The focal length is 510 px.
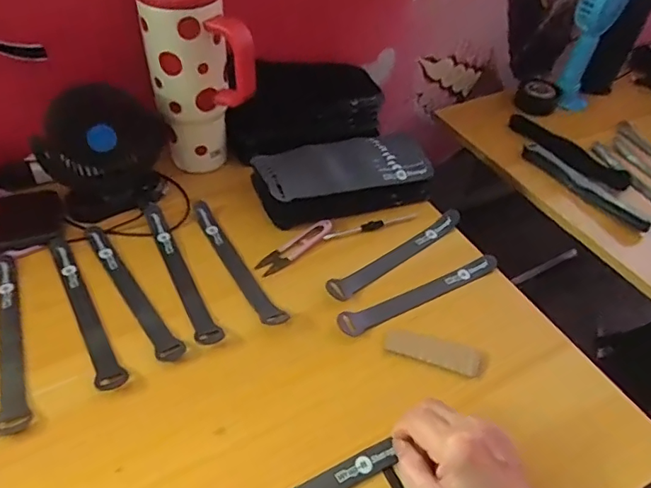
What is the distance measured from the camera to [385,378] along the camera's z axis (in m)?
0.456

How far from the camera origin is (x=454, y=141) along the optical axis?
33.69 inches

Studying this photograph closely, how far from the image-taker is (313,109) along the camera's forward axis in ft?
2.771

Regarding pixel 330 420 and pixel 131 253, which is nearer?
pixel 330 420

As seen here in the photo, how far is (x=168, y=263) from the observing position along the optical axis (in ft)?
1.743

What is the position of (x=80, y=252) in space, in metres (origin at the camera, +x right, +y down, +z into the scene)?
(-0.258, 0.009, 0.528)

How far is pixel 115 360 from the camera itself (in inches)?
17.53

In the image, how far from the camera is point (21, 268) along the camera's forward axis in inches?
20.01

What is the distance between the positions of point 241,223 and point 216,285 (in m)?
0.096

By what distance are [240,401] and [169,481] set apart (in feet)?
0.262

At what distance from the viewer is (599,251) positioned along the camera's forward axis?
661 mm

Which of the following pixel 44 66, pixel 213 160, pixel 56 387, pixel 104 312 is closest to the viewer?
pixel 56 387

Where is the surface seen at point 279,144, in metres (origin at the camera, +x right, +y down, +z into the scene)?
(-0.081, -0.176, 0.894)

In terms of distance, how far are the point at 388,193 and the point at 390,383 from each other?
9.36 inches

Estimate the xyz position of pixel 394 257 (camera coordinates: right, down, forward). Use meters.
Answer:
(0.076, 0.014, 0.558)

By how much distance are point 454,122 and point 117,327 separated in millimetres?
621

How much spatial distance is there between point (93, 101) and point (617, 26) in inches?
31.77

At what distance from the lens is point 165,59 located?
1.713 feet

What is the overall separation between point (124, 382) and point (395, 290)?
0.269 meters

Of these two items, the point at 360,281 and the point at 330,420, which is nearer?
the point at 330,420

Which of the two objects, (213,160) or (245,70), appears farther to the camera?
(213,160)

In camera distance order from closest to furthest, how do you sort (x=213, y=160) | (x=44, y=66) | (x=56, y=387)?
(x=56, y=387) → (x=44, y=66) → (x=213, y=160)

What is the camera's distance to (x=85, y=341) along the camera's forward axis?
0.458m
